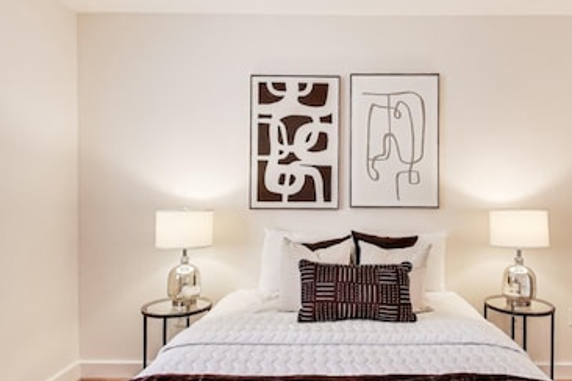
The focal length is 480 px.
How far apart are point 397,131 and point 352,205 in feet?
1.95

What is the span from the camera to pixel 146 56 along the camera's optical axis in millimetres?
3503

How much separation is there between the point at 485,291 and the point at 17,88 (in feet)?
10.4

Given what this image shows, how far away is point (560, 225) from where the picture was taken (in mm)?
3159

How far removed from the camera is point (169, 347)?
2237mm

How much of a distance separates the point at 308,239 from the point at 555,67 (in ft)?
6.76

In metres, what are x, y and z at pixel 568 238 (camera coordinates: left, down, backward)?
(-1.95, 0.33, -3.15)

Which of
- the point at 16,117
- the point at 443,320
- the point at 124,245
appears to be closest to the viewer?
the point at 443,320

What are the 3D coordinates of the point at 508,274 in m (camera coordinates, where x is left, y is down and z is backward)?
(-1.45, 0.54, -2.99)

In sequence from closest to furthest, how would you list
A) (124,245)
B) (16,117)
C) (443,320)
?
(443,320)
(16,117)
(124,245)

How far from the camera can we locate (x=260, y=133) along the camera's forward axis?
3.38 meters

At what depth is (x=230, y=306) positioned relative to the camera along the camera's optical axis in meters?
2.80

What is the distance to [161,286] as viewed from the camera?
3489mm

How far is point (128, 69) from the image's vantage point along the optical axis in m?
3.52

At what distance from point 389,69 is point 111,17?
1.96 meters

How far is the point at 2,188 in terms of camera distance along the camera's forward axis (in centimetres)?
287

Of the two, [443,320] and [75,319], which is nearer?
[443,320]

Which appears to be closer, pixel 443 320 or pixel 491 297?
pixel 443 320

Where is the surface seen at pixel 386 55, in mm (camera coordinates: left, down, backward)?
(-705, -932, -3308)

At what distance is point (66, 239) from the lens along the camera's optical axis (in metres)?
3.43

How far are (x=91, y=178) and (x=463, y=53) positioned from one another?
2.72 m

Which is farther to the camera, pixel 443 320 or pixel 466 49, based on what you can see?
pixel 466 49

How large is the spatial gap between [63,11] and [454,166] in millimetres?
2816
